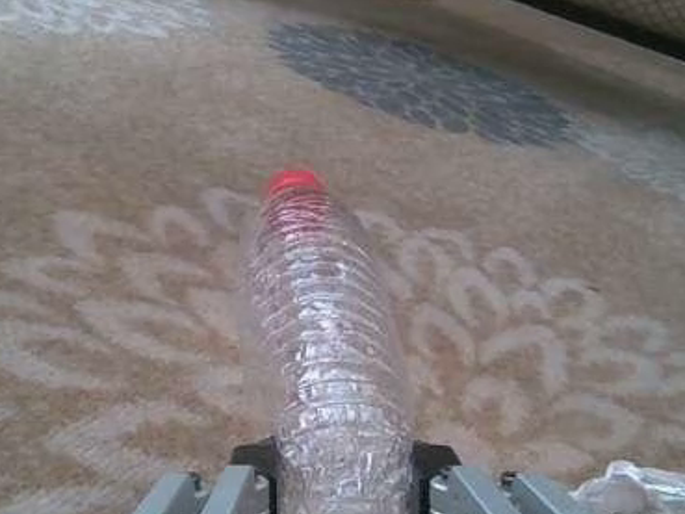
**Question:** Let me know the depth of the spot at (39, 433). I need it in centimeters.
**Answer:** 24.0 cm

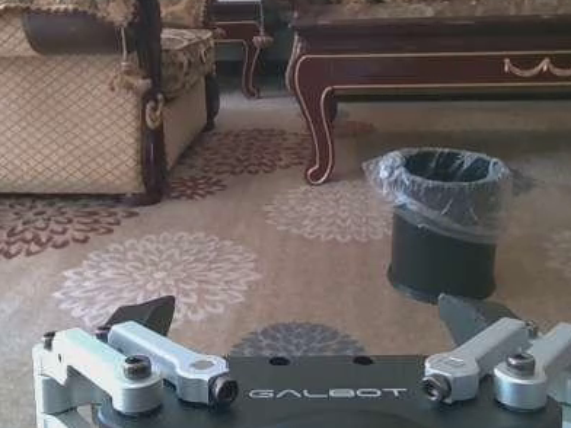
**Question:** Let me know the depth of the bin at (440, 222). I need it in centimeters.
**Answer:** 111.4 cm

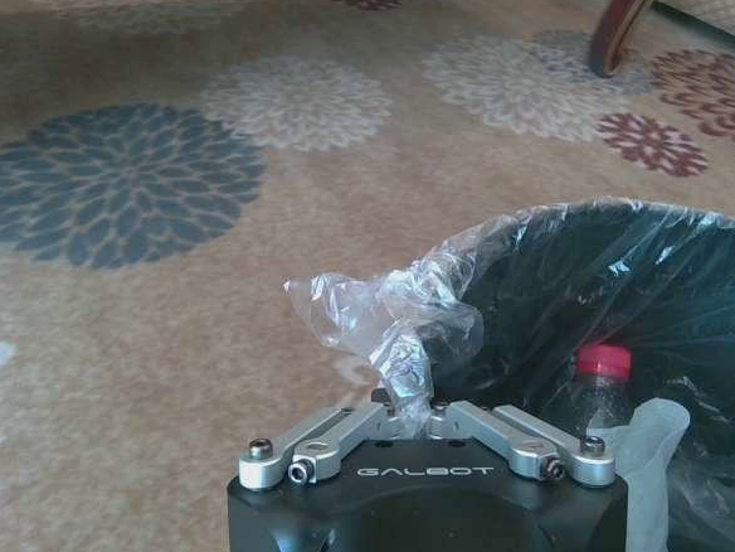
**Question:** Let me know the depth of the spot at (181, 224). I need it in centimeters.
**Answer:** 66.5 cm

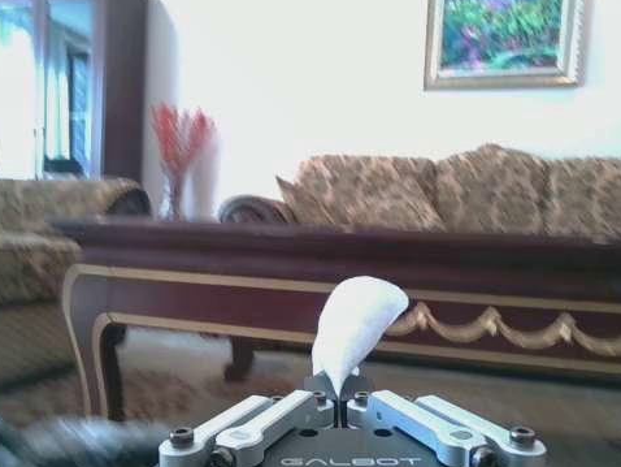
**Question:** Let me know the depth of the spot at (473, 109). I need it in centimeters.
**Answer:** 283.1 cm

